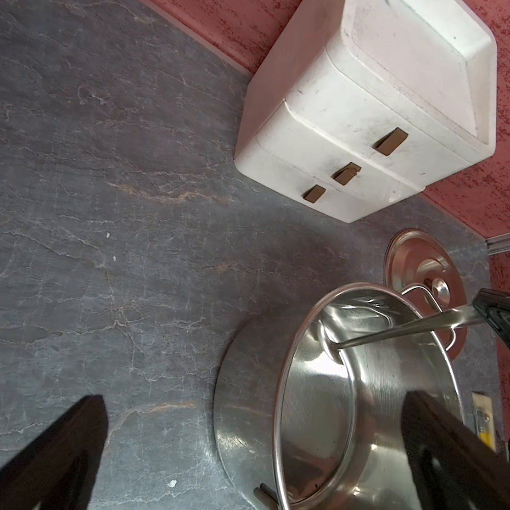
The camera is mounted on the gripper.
To land the fingertips on the pot near x=246, y=412, translate the gripper 0.8 cm to the left, 20.3 cm down and 13.8 cm forward.
Horizontally, the white three-drawer box near x=366, y=116 is offset from the gripper to the right.
To line up with the spoon near x=403, y=329, the gripper must shift right.
